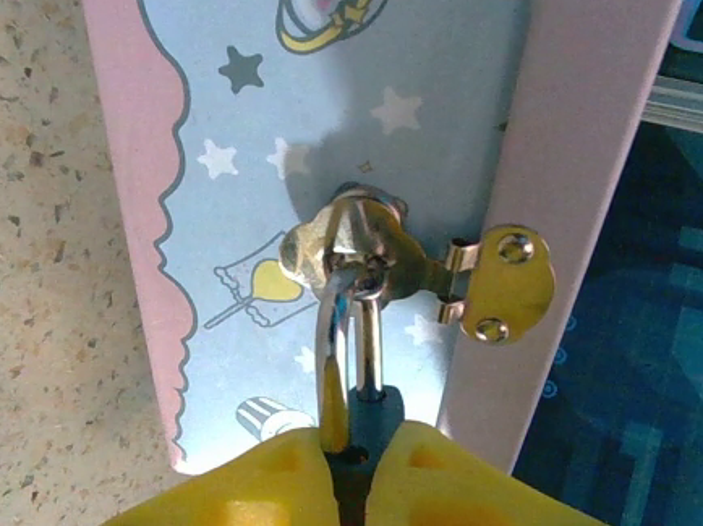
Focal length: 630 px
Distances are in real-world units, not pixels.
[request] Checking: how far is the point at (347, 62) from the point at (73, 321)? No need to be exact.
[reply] About 9 cm apart.
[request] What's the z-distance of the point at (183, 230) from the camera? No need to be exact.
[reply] About 11 cm.
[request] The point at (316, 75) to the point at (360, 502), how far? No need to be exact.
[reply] roughly 5 cm
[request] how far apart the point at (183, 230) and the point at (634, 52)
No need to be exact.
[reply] ~7 cm
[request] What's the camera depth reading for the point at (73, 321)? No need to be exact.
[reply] It's roughly 14 cm from the lens.
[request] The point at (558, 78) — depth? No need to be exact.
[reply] I'd estimate 7 cm.
